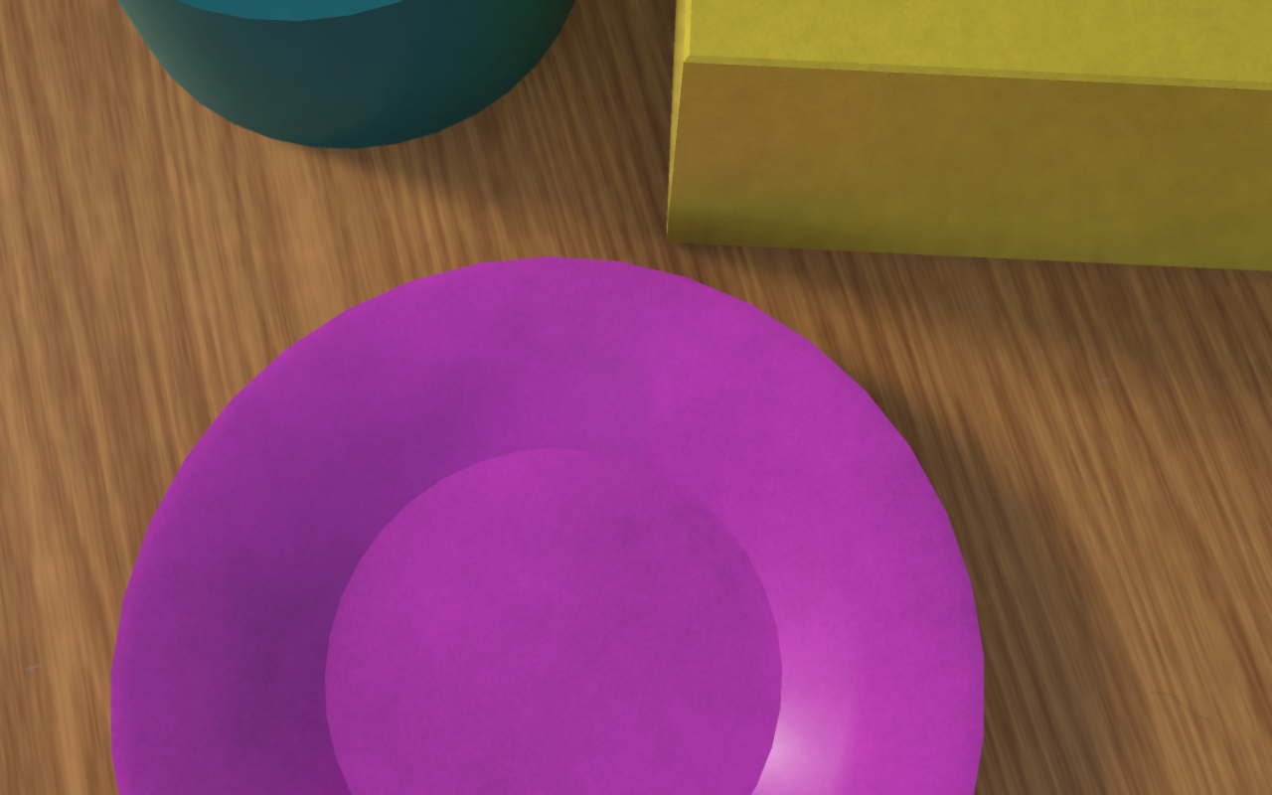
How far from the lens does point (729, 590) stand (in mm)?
240

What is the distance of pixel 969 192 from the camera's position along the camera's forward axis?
0.233m

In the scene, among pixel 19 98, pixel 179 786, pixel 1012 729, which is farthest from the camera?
pixel 19 98

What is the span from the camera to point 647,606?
0.786 feet

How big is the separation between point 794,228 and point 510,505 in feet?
0.245

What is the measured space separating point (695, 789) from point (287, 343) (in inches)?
4.46

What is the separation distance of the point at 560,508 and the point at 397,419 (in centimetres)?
3.4

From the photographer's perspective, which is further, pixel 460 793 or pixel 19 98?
pixel 19 98

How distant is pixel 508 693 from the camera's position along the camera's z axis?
0.772 ft

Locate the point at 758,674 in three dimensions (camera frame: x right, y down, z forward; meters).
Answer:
(0.022, 0.049, 0.237)

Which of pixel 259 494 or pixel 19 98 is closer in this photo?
pixel 259 494

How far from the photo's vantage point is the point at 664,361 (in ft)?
0.794

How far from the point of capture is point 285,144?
26.7 cm

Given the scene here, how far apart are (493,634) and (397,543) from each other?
2.4cm

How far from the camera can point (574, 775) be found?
232 mm

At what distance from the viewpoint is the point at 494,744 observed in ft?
0.764

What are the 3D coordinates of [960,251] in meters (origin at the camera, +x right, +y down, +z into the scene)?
(0.063, -0.028, 0.259)

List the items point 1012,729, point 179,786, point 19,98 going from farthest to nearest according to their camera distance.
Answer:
point 19,98 > point 1012,729 > point 179,786

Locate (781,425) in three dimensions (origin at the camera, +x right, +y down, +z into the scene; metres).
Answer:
(0.026, 0.005, 0.239)

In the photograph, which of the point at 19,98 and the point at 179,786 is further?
the point at 19,98

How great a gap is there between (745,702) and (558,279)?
0.271ft

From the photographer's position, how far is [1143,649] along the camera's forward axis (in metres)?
0.243

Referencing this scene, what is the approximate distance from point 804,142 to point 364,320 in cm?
8.4
